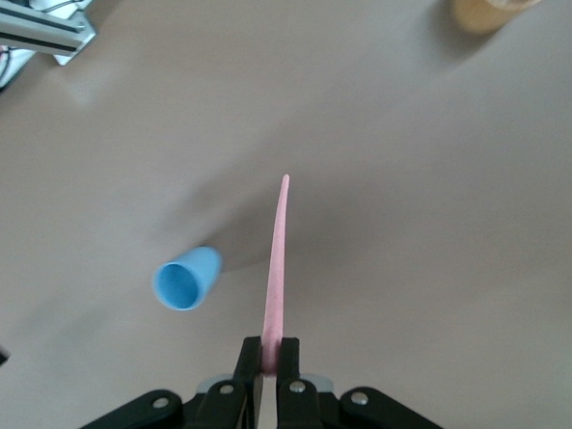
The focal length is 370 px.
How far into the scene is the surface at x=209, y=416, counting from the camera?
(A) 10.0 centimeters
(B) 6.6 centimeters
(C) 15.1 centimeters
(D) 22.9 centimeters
(A)
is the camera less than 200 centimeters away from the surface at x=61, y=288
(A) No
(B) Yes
(B)
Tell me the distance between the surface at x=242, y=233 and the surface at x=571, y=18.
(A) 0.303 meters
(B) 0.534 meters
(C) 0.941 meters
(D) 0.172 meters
(B)
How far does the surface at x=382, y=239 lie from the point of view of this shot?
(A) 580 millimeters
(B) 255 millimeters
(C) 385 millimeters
(A)
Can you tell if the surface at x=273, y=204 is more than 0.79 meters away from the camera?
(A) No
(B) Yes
(A)
